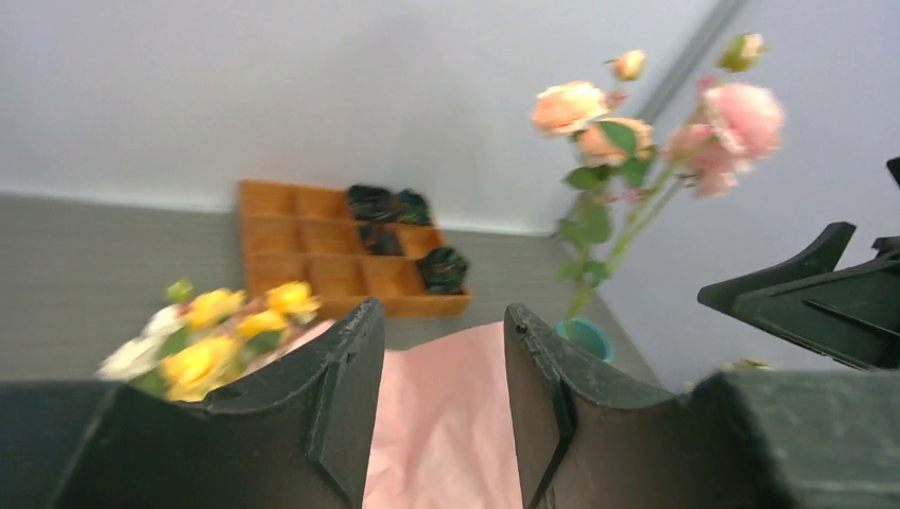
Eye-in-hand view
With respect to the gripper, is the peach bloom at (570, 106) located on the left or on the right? right
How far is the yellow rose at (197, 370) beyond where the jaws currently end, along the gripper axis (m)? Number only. 0.123
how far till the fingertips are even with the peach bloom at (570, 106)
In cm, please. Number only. 34.6
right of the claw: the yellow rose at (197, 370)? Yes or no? no
